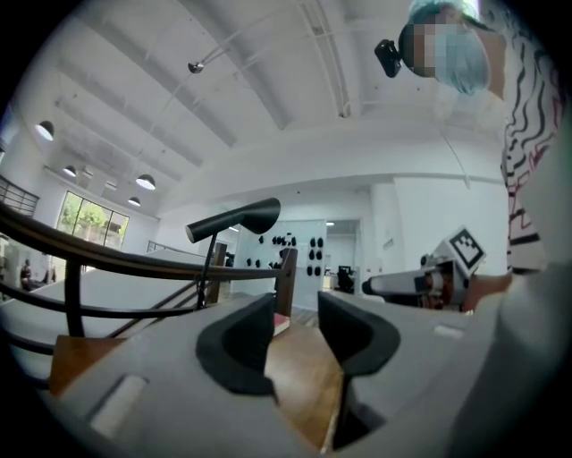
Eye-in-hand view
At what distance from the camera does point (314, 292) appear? About 11.1 feet.
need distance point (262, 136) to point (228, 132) About 3.0 feet.
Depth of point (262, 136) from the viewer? About 9.5 feet.
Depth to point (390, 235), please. About 5.7 feet.
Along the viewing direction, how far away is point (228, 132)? About 9.3 feet.
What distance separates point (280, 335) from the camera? About 2.0 feet.
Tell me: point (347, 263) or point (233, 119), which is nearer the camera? Point (233, 119).
